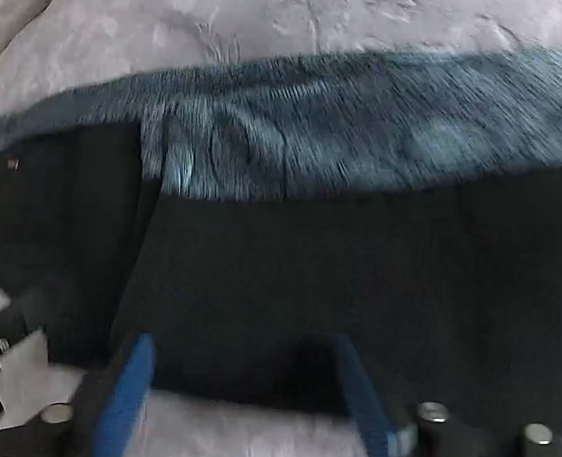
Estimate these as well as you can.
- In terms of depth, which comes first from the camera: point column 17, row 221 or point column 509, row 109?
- point column 509, row 109
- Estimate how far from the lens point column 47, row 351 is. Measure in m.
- 0.243 m
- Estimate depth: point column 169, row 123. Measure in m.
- 0.198 m
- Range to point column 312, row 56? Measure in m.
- 0.186 m
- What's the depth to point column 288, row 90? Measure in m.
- 0.184 m
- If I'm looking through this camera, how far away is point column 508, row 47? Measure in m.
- 0.152 m
